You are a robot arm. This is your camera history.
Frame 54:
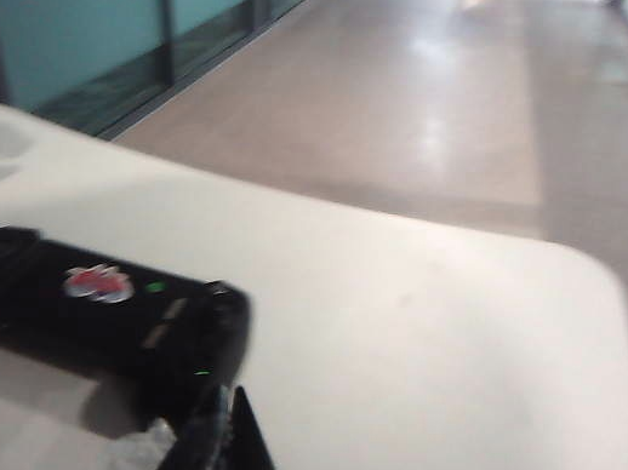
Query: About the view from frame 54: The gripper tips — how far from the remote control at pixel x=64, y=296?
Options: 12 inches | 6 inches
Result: 12 inches
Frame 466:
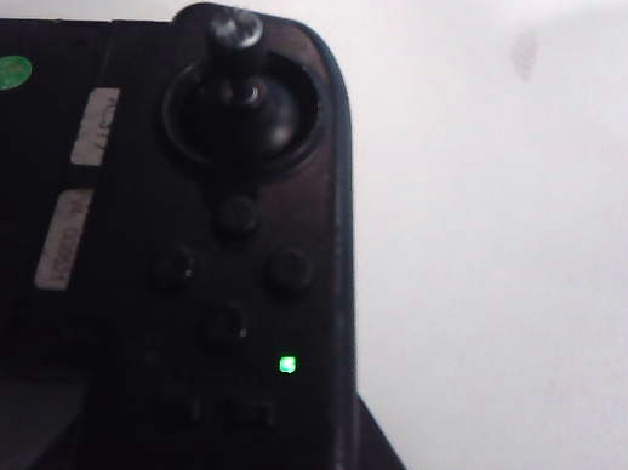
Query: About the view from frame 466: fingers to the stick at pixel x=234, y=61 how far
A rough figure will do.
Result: 2 inches.
